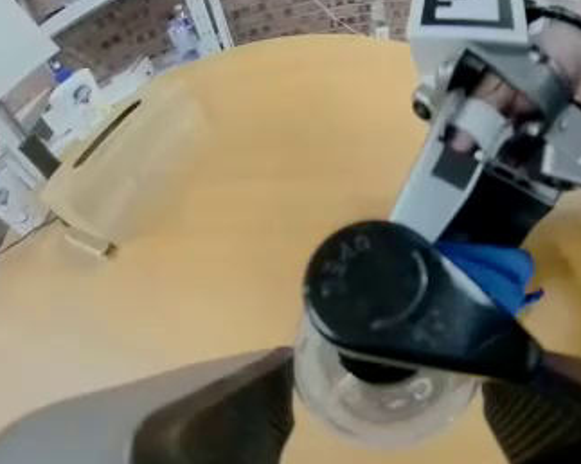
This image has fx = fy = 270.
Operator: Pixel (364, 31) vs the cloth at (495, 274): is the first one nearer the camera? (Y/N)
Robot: N
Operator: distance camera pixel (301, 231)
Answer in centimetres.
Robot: 26.9 centimetres
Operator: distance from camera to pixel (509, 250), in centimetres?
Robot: 13.6 centimetres
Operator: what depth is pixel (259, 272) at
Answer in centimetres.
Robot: 25.9 centimetres
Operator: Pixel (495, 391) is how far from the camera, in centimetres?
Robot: 6.3 centimetres
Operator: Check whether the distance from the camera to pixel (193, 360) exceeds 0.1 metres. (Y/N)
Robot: Y
